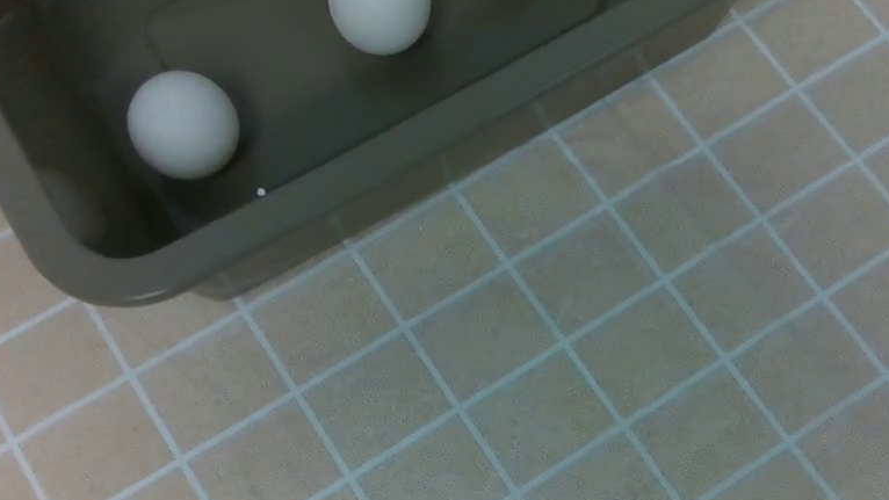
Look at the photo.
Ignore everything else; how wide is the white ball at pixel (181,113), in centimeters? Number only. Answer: 4.0
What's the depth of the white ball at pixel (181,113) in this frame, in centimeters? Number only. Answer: 38.9
